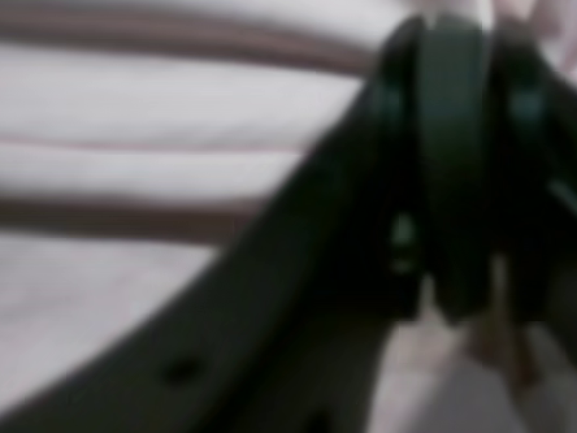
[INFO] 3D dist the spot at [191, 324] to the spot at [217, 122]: 6.3 centimetres
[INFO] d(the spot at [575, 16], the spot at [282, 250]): 6.2 centimetres
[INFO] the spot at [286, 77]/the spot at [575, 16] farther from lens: the spot at [286, 77]
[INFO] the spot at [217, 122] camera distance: 12.7 centimetres
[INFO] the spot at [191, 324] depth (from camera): 6.9 centimetres
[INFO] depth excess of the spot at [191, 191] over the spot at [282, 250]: 5.2 centimetres
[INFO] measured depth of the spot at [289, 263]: 7.4 centimetres
